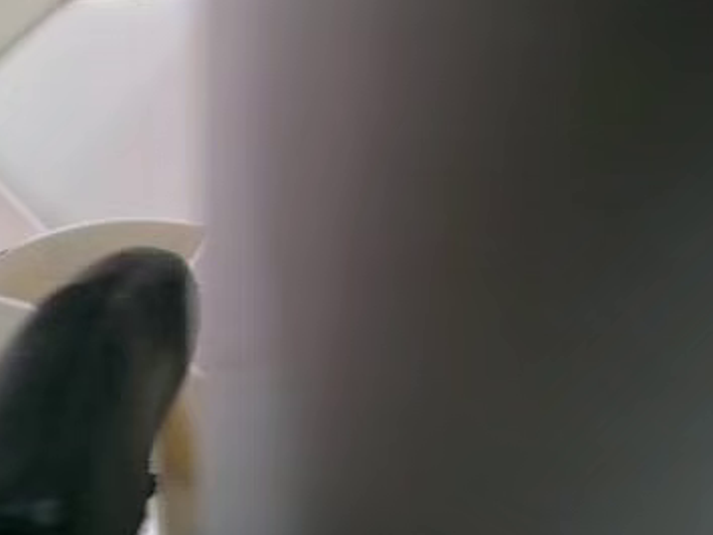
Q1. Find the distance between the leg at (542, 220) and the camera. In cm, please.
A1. Its depth is about 4.9 cm.

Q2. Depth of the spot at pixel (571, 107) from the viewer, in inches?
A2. Maybe 1.8 in.

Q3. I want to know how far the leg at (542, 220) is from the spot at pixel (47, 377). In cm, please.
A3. Close to 4.3 cm.

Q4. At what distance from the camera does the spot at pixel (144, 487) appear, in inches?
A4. About 2.9 in.

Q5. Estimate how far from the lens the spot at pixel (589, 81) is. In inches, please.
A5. It's 1.8 in away.

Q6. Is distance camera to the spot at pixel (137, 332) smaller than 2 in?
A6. no

